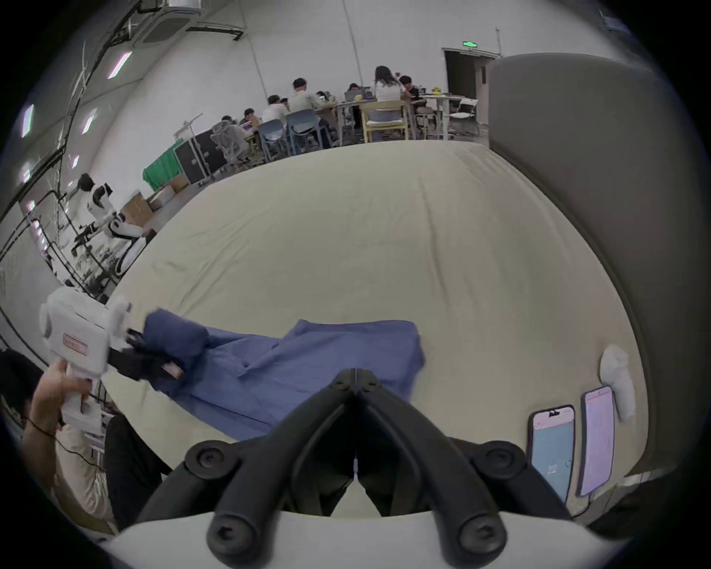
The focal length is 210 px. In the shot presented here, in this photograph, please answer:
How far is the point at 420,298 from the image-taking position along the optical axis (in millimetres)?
319

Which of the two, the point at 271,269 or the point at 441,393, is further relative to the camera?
the point at 271,269

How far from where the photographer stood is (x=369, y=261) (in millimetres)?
392

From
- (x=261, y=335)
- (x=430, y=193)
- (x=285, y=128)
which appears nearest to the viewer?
(x=261, y=335)

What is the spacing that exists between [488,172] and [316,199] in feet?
2.03

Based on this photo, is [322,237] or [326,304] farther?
[322,237]

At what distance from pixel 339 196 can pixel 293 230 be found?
0.617 ft

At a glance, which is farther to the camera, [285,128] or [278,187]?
[285,128]

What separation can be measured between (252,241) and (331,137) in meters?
3.44

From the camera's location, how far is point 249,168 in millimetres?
3284

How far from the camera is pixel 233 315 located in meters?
0.36

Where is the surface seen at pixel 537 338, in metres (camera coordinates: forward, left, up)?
(0.232, -0.273, -0.079)

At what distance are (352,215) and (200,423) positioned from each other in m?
0.54

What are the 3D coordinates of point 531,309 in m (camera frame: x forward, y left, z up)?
(0.262, -0.284, -0.040)

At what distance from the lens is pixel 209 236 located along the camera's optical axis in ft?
2.05

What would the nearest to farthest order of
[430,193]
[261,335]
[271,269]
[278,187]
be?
[261,335] < [271,269] < [430,193] < [278,187]

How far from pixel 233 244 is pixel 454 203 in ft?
2.03

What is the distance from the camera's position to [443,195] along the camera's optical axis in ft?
1.68

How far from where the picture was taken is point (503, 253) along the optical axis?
13.58 inches

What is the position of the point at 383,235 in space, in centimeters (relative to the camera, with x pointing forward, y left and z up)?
(43.5, -6.0, 10.5)

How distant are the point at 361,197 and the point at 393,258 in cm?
27.5

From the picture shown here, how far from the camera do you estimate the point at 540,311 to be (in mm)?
256

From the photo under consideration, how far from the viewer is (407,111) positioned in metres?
2.18
